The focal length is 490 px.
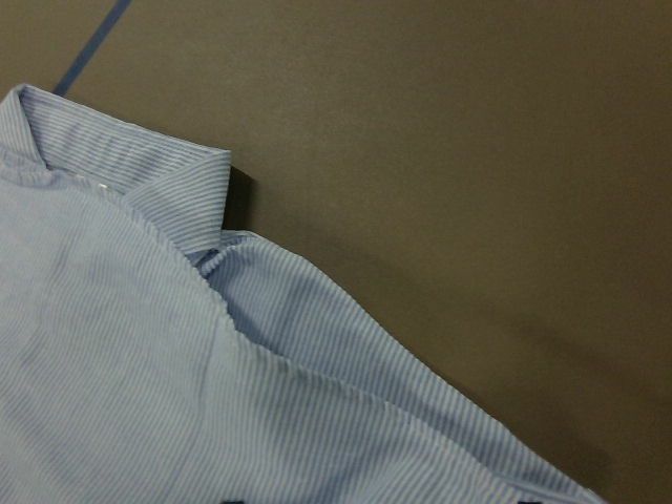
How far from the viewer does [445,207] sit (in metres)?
0.21

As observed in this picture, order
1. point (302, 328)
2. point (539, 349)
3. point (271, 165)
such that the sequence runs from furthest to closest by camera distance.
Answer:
point (271, 165) > point (302, 328) > point (539, 349)

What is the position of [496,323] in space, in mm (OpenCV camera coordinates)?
(63, 29, 192)

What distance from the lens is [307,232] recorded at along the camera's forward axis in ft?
0.74

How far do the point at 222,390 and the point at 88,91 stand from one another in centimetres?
20.0

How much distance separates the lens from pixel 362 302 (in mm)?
211

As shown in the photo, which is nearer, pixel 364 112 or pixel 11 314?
pixel 364 112

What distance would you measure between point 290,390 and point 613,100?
17.6 centimetres

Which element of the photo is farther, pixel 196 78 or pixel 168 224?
pixel 196 78

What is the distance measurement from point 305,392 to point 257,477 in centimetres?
3.9

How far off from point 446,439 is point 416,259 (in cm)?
7.2

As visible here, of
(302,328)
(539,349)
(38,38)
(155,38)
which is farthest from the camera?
(38,38)

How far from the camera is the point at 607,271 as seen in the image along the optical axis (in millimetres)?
184

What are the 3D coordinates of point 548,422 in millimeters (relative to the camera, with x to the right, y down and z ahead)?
(78, 64, 179)

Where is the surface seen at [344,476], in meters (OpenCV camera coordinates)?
(0.003, 0.087, 0.186)

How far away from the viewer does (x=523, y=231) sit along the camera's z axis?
19.6 cm

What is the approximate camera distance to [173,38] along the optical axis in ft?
0.91

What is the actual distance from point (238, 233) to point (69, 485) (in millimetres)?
138

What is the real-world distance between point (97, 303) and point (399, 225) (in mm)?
152

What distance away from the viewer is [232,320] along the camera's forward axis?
0.689 feet

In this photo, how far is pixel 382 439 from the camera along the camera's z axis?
18.7cm

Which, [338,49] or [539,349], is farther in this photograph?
[338,49]

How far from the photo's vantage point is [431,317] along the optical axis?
0.20m
